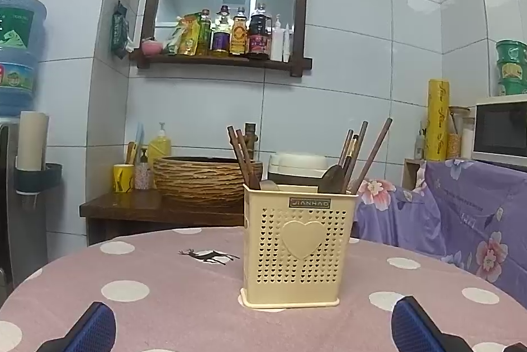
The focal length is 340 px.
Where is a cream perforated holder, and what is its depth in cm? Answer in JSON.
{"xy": [295, 228], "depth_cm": 41.2}
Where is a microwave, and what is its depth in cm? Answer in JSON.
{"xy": [515, 130], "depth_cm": 86.9}
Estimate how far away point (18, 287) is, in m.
0.391
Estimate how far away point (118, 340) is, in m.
0.321
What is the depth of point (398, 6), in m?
1.361
